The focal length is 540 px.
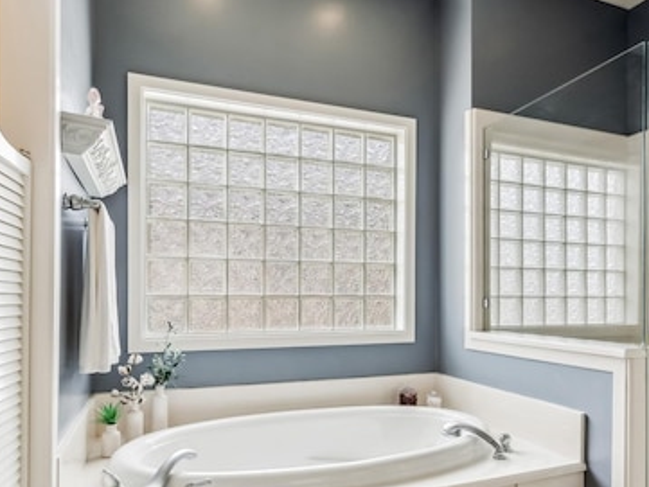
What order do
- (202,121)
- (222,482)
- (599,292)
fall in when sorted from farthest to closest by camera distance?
(202,121) → (599,292) → (222,482)

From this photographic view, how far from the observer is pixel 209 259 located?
293cm

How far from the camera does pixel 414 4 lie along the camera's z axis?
3289 millimetres

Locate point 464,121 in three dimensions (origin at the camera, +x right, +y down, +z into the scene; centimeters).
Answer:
(78, -66, 296)

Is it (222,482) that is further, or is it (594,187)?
(594,187)

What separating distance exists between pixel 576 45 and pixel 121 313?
290 cm

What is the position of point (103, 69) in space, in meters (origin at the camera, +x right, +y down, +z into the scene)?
(-1.00, -0.79, 2.78)

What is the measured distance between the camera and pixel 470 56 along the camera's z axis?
2.96m

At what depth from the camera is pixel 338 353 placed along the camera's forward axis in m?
3.00

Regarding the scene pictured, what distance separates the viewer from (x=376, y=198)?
3.21m

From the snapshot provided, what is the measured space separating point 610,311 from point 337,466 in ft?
5.05

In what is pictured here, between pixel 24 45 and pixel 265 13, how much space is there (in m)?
1.63

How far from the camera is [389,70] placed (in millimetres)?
3219

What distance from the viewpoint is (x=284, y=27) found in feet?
10.0

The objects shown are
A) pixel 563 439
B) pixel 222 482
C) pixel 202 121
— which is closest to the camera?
pixel 222 482

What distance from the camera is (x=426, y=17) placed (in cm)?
331

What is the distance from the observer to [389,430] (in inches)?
106

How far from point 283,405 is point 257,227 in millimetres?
957

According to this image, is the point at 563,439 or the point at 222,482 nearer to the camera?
the point at 222,482

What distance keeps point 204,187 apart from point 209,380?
3.25 ft

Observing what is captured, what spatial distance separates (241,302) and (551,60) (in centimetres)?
223

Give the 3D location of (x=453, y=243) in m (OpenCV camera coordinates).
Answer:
(0.75, 0.00, 3.06)
